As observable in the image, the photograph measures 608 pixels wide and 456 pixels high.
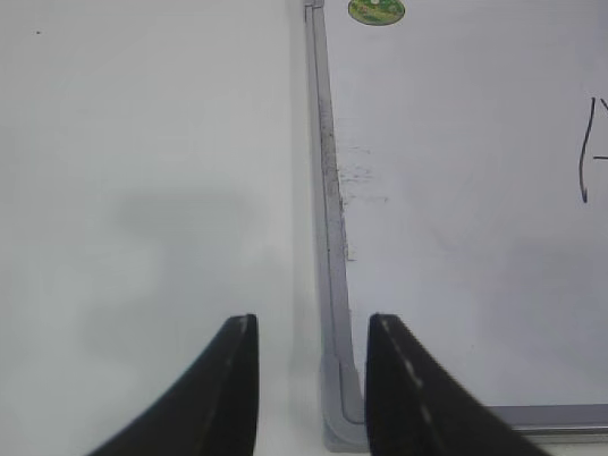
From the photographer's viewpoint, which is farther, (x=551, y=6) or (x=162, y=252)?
(x=551, y=6)

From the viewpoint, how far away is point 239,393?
0.304ft

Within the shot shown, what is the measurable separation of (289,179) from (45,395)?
8.21 inches

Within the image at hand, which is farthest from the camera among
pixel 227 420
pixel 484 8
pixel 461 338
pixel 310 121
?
pixel 484 8

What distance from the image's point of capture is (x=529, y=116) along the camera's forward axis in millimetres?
449

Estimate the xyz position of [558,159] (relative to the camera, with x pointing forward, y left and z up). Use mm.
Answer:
(421, -191, 52)

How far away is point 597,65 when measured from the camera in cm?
48.8

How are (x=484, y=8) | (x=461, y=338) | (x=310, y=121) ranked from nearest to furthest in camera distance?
(x=461, y=338)
(x=310, y=121)
(x=484, y=8)

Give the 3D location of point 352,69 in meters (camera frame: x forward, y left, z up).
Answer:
(0.484, -0.042, 0.138)

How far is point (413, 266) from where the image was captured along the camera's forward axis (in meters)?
0.365

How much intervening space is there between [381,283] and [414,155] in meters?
0.116

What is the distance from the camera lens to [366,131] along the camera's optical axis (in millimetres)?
440

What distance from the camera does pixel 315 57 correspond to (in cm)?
49.4

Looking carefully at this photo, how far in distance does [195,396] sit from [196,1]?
538mm

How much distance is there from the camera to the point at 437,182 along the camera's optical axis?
40.8cm

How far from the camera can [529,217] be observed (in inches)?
15.31

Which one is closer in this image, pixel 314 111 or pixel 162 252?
pixel 162 252

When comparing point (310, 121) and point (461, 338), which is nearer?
point (461, 338)

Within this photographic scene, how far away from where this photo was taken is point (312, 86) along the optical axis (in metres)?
0.472

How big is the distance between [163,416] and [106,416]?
258 mm

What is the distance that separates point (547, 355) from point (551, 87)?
24.7cm

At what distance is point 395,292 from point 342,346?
0.051 metres

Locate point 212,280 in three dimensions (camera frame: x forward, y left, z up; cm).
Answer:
(36.1, 5.9, -3.4)
